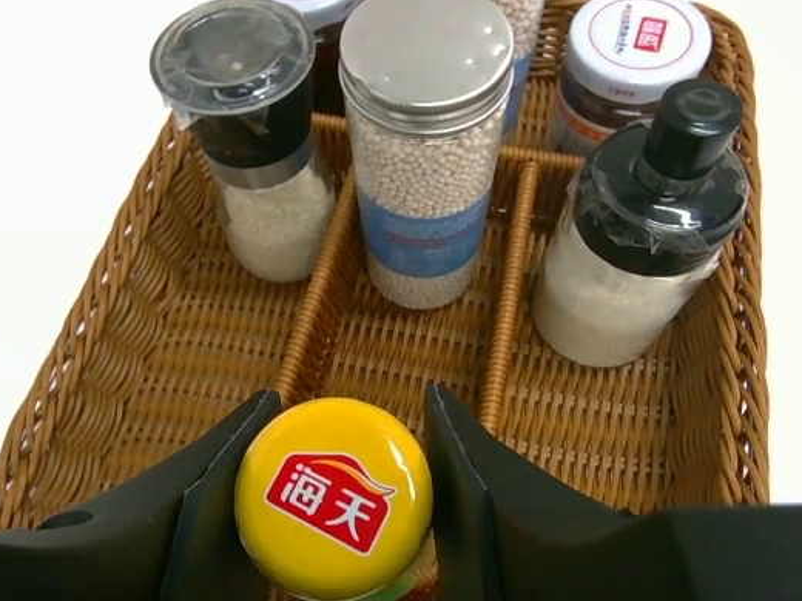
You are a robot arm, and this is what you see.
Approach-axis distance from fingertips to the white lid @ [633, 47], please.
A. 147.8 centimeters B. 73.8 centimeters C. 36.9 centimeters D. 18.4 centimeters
D
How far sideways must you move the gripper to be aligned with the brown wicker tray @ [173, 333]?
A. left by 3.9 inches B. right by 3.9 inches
A
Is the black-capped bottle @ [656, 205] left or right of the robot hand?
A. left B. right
B
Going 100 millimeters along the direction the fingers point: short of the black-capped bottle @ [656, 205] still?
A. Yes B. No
B
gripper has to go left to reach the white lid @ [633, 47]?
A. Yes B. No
B
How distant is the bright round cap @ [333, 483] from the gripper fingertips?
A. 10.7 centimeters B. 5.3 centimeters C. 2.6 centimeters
B
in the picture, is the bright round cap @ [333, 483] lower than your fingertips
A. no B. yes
B
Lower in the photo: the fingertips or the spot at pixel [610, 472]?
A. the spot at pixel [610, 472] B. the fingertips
A
